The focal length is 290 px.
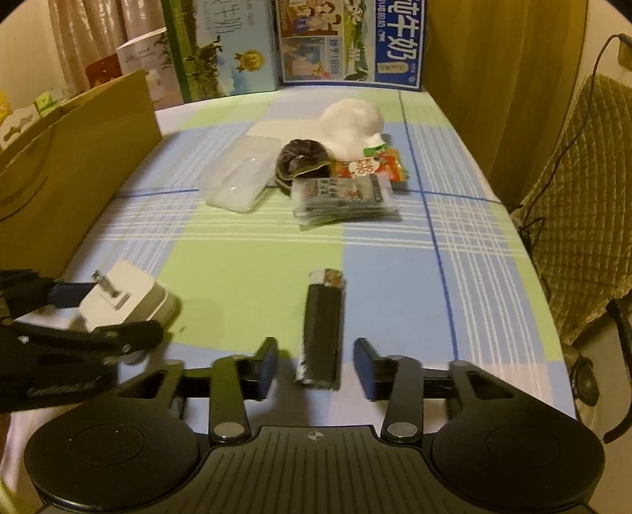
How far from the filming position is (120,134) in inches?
11.68

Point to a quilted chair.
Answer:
(585, 237)

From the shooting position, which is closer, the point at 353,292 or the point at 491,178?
the point at 353,292

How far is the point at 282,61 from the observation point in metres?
0.476

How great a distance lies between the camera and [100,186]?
280 millimetres

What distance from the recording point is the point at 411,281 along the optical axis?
0.204 metres

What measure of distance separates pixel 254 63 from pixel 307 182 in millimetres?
393

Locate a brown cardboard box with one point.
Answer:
[59, 166]

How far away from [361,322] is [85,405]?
161mm

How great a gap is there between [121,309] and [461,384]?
0.620 ft

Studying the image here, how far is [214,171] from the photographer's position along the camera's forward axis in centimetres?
30.9

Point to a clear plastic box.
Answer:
[241, 178]

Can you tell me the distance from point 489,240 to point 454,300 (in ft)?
0.271

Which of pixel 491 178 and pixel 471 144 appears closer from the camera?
pixel 471 144

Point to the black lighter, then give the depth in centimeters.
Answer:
(322, 328), 16.9 centimeters

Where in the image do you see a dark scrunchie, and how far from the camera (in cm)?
(302, 160), 25.6 cm

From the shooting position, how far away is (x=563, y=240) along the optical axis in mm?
521

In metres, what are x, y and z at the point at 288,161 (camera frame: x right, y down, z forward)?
(-0.025, -0.104, 0.262)

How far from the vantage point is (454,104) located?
0.574m

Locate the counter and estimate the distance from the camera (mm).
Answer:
(245, 269), 220 mm

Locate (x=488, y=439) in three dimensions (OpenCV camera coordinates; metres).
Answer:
(0.037, 0.036, 0.048)

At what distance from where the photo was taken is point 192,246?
24.0 cm

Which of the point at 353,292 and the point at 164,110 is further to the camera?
the point at 164,110
